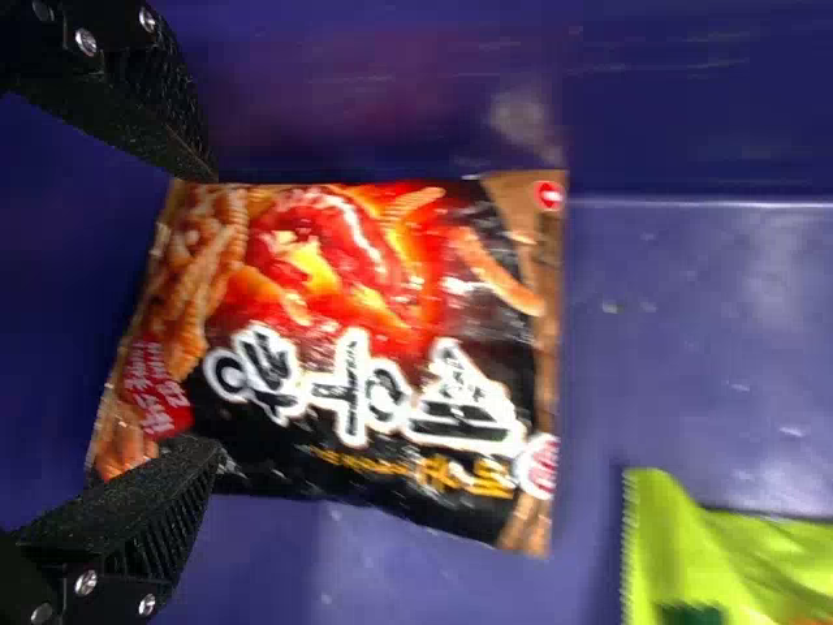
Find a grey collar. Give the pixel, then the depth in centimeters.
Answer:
not found
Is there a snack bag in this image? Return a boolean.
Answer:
true
